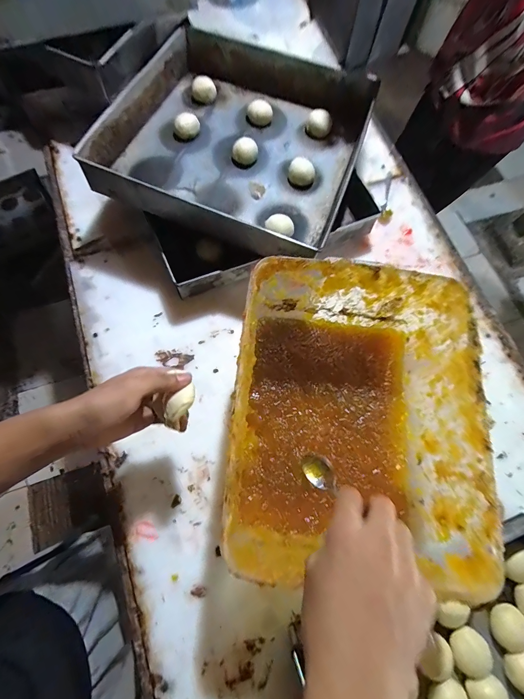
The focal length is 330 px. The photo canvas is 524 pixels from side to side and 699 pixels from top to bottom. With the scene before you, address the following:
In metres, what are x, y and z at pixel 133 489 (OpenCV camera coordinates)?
(-0.197, 0.214, 0.501)

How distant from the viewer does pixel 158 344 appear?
576 mm

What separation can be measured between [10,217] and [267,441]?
6.233ft

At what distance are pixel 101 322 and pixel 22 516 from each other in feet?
3.981

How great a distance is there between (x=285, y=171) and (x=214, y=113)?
7.82 inches

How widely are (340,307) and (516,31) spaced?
732mm

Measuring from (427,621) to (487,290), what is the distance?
1.813m

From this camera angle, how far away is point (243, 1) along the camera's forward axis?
0.867 meters

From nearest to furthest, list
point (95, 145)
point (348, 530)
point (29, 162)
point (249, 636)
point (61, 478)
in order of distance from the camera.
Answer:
point (348, 530)
point (249, 636)
point (95, 145)
point (61, 478)
point (29, 162)

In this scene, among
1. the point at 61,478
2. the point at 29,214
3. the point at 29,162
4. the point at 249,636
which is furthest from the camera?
the point at 29,162

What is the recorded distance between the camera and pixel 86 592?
0.491 m

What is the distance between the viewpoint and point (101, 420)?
0.341 metres

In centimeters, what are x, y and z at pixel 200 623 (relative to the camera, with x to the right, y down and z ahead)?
(-8.5, 37.7, 45.1)

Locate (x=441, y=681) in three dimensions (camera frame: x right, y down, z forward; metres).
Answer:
(0.234, 0.434, 0.428)

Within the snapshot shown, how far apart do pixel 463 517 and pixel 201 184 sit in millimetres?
640

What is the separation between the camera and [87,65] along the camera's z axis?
581 millimetres

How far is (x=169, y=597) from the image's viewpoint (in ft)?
1.508

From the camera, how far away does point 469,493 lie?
0.374 meters

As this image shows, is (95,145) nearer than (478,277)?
Yes

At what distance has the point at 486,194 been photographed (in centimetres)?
183.1

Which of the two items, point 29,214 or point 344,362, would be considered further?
point 29,214

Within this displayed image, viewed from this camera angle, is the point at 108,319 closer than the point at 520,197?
Yes

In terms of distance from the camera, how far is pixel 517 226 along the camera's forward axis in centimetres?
167.8
